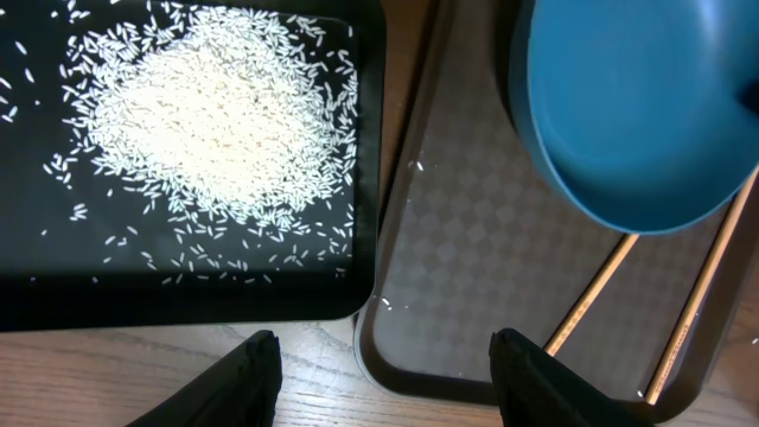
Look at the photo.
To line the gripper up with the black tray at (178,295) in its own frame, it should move 12.5 cm left and 7.7 cm down.
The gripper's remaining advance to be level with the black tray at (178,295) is 11.8 cm.
